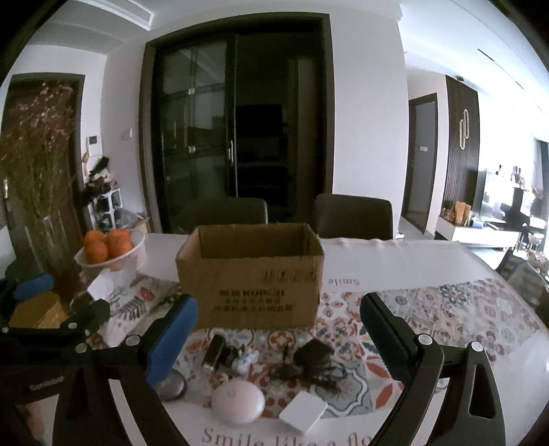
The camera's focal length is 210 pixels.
(1) depth from camera for pixel x=322, y=263
Answer in feet. No need to be exact.
Solution: 1 foot
(2) Who's farther from the camera here, pixel x=410, y=373 or pixel x=160, y=122?
Solution: Pixel x=160, y=122
(3) need distance pixel x=148, y=224 to pixel x=410, y=373
Answer in feet. No need to be exact.
Solution: 7 feet
(4) distance camera pixel x=148, y=224
Answer in feet. No need to be exact.
Solution: 5 feet
(5) What's the camera's distance to pixel x=313, y=78? Answer in feet. No need to be exact.
Solution: 4 feet
